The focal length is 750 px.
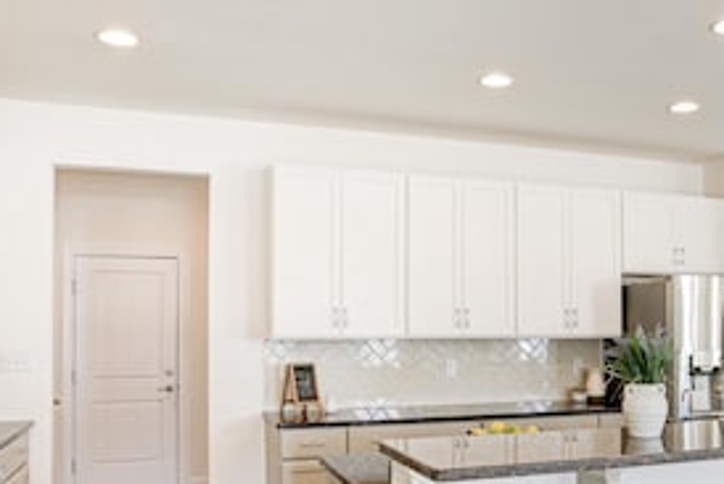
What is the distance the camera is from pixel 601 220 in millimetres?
4929

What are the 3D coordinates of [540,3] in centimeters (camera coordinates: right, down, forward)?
(70, -90, 288)

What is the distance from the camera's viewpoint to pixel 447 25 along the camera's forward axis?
315 centimetres

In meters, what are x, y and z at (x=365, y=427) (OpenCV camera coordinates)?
(0.04, 1.08, 4.29)

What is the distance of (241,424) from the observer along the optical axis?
468 centimetres

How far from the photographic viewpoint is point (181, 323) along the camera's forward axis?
22.4ft

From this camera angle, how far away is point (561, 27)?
10.2 ft

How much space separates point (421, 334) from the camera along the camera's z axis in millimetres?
4613

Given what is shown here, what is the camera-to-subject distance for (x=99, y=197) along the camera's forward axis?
679 centimetres

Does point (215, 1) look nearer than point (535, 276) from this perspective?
Yes

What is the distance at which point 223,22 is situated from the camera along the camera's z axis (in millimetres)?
3305

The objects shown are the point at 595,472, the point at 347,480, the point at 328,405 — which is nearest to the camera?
the point at 595,472

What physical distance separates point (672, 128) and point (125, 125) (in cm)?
330

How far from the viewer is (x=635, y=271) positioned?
4944mm

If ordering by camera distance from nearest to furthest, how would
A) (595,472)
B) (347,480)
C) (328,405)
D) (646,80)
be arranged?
(595,472) → (347,480) → (646,80) → (328,405)

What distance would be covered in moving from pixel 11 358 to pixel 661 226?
4134mm

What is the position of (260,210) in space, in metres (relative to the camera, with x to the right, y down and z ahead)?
(-0.59, -0.18, 4.82)

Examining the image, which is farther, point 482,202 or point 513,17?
point 482,202

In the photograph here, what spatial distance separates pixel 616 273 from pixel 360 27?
8.65 feet

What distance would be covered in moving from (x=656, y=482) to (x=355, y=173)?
2.88m

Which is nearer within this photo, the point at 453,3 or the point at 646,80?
the point at 453,3

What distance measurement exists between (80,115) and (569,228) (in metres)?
3.03

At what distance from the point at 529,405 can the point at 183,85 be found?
2821mm
